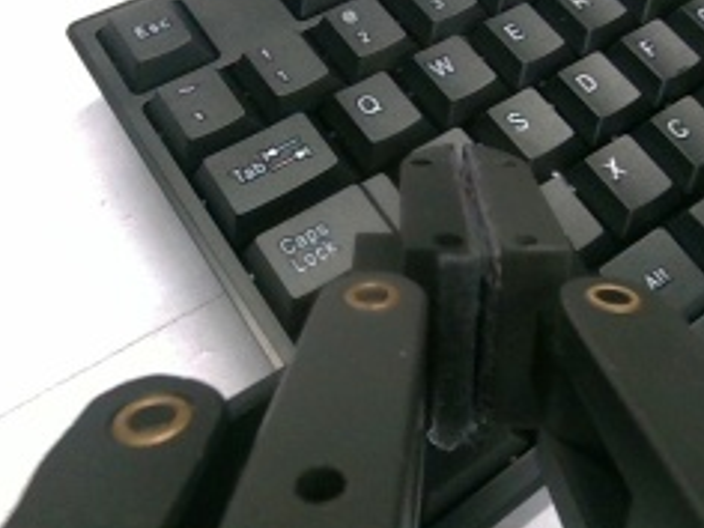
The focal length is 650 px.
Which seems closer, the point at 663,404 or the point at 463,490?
the point at 663,404

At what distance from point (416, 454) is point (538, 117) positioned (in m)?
0.086

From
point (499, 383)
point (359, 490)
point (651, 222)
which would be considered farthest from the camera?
point (651, 222)

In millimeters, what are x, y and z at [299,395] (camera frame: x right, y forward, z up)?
(-5, 63, -13)

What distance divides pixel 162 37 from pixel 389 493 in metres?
0.111

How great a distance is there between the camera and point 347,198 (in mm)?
117

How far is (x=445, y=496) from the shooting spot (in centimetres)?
9.9

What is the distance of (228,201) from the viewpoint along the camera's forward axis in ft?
0.383

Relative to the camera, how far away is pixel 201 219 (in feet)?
0.393

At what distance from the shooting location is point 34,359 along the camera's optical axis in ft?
0.413

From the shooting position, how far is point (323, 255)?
0.112m

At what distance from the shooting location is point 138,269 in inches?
5.30

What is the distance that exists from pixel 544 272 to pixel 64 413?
0.296 ft

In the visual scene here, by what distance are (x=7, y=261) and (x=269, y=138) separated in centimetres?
5.9

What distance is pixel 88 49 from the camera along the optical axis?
0.136 metres

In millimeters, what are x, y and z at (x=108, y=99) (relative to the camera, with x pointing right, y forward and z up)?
(-48, 132, 32)

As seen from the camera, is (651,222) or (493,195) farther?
(651,222)

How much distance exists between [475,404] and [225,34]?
0.095 m

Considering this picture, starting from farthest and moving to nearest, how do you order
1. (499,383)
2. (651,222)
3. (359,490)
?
(651,222)
(499,383)
(359,490)

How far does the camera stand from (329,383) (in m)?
0.065

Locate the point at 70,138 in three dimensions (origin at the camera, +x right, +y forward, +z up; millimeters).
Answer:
(-61, 147, 27)

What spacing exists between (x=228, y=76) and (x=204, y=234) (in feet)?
0.117

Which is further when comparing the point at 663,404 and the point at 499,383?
the point at 499,383
